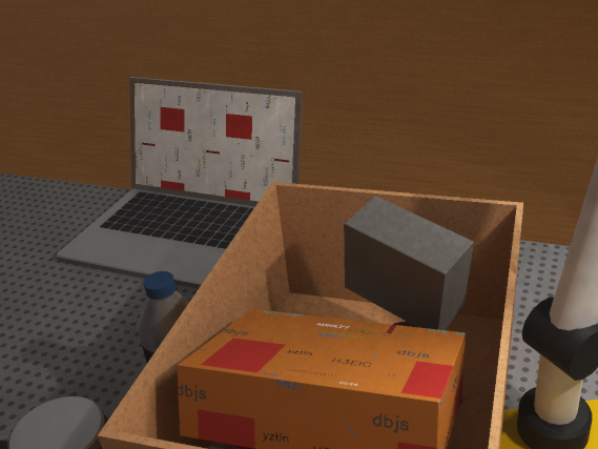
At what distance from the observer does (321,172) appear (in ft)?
8.371

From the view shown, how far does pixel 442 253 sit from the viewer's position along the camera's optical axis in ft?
2.248

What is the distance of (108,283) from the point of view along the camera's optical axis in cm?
101.9

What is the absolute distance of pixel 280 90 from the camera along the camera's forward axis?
1.074 m

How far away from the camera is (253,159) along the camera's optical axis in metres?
1.117

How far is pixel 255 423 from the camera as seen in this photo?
589 mm

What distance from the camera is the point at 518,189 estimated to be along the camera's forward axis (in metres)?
2.330

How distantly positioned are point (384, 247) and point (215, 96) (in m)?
0.519

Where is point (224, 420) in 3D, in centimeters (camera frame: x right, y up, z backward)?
(-6.2, -16.4, -59.9)

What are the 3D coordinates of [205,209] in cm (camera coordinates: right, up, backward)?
(-14.9, 2.4, -114.0)

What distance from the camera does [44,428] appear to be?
63.4 cm

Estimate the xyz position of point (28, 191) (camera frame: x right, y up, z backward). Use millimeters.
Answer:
(-474, 58, -1272)

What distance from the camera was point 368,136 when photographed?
9.080 ft

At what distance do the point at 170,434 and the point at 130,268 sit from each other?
1.320ft
